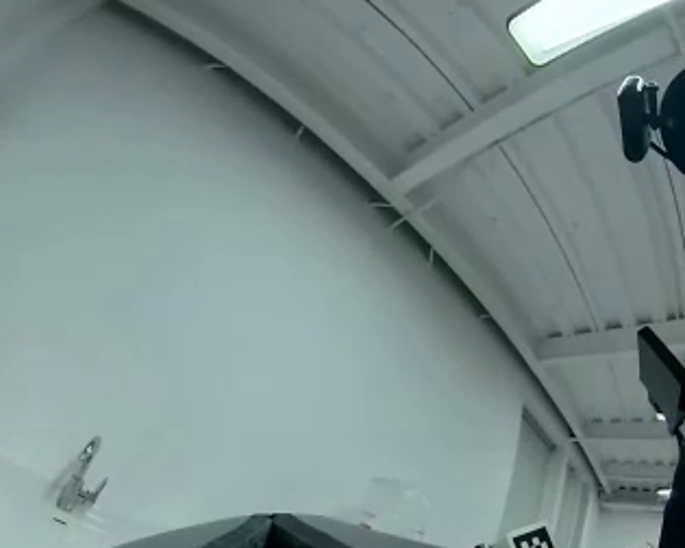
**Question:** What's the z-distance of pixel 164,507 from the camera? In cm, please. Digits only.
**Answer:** 83

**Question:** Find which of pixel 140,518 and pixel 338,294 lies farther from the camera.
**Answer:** pixel 338,294

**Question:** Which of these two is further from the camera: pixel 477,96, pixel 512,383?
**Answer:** pixel 512,383

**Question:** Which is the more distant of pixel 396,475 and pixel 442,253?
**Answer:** pixel 442,253

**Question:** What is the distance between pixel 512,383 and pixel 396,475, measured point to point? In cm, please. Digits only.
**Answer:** 173

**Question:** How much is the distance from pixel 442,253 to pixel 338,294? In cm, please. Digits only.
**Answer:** 88

